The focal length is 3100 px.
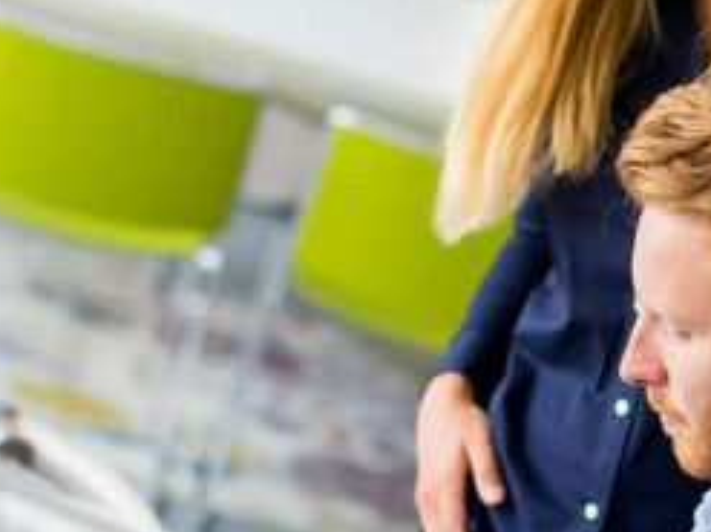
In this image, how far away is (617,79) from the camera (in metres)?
2.49

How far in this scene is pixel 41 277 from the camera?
6.21 meters

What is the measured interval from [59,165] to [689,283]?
3102mm

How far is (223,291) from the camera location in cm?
647

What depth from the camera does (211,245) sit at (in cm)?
543

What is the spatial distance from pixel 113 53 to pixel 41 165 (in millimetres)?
326

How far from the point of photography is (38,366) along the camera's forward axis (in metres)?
5.57

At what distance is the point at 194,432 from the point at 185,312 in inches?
30.5

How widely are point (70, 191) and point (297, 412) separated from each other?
992mm

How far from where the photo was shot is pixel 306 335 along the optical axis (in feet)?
20.8

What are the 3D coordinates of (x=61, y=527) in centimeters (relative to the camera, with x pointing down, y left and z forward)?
(21, 23, 251)

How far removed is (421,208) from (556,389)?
2277 mm

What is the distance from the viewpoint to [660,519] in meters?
2.47

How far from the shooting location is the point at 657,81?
248 centimetres

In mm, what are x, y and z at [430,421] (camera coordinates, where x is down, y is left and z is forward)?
(130, -62, 2598)

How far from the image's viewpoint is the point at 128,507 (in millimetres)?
2690

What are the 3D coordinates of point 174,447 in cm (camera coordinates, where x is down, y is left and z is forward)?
(30, 30, 524)

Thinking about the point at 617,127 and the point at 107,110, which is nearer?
the point at 617,127

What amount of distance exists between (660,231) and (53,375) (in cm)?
373

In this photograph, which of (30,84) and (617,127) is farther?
(30,84)
